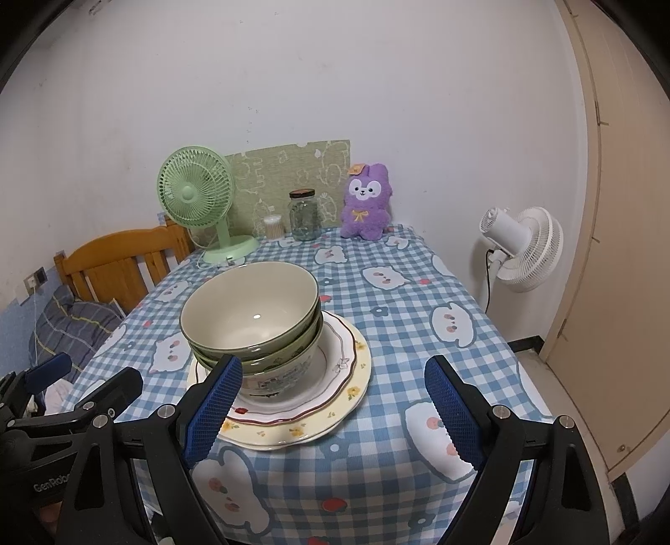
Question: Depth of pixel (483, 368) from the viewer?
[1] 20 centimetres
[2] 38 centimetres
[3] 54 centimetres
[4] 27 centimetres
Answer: [4] 27 centimetres

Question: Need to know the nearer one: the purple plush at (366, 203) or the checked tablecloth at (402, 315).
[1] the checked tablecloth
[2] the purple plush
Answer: [1] the checked tablecloth

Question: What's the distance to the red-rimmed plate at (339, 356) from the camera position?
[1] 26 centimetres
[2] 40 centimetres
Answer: [1] 26 centimetres

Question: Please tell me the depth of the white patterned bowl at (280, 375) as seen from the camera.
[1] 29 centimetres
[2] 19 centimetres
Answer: [2] 19 centimetres

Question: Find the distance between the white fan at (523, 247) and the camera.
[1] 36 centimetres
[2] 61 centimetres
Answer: [2] 61 centimetres

